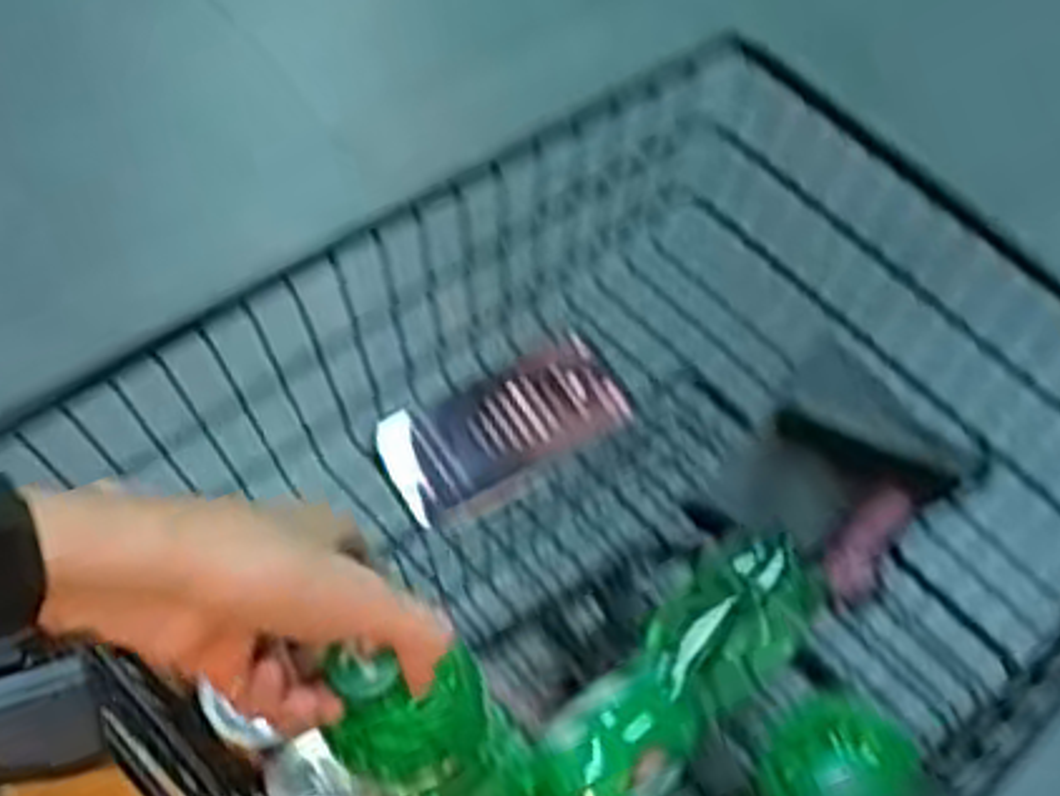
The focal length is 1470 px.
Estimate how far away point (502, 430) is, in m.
0.91
